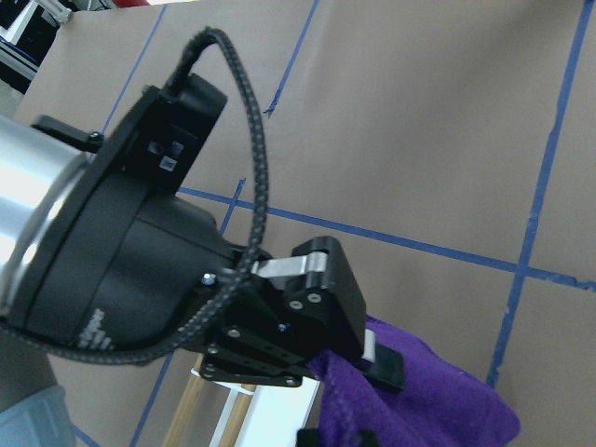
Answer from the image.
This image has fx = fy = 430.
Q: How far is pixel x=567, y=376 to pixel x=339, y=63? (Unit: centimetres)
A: 50.4
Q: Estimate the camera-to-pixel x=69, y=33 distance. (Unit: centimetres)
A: 112.6
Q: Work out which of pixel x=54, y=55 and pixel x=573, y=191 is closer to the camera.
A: pixel x=573, y=191
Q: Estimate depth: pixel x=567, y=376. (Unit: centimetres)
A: 40.0
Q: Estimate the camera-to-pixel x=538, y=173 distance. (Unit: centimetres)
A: 47.4
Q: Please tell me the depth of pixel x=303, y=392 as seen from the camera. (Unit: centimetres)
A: 50.7
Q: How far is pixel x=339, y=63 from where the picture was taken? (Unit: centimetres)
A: 66.1
